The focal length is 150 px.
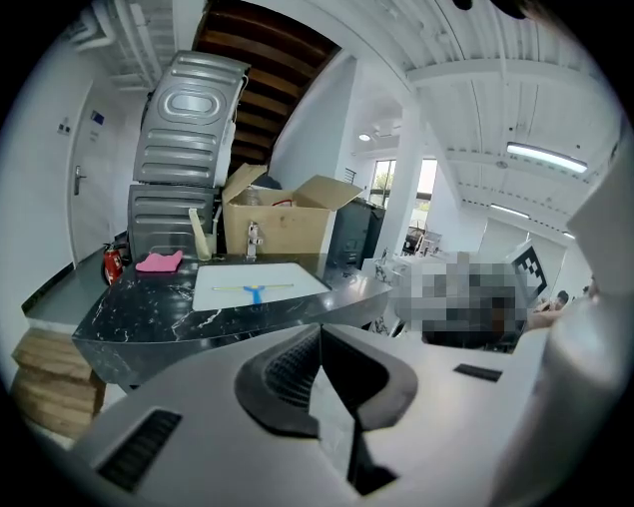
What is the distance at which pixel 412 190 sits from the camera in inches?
54.06

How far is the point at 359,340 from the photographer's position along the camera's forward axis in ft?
0.247

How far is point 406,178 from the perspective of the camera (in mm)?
1368

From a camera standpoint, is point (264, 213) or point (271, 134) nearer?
point (264, 213)

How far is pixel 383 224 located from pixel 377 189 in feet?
16.637

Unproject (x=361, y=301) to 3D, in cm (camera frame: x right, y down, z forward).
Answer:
(15.1, 16.4, 48.5)

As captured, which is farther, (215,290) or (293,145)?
(293,145)

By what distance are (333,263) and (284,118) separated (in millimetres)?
1920

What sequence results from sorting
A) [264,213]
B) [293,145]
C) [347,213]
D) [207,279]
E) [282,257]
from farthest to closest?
1. [293,145]
2. [347,213]
3. [282,257]
4. [264,213]
5. [207,279]

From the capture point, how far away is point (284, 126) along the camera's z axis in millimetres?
1578

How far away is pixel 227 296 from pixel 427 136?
2.954 metres

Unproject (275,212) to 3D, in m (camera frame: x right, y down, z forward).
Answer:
(-0.197, -0.195, 0.678)

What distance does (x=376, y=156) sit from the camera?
16.819 feet

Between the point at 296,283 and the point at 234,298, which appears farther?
the point at 296,283

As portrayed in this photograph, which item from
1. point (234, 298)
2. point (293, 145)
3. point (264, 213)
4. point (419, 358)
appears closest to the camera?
point (419, 358)

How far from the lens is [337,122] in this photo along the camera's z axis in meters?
0.992

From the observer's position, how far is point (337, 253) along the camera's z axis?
1.449 m

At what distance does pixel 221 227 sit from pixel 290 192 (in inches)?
24.82

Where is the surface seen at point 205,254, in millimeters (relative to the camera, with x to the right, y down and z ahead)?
(-450, 7, 526)

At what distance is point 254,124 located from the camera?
1.436 metres

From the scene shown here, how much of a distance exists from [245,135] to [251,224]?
6.151ft

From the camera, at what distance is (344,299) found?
46.9cm

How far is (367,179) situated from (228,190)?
6368 millimetres
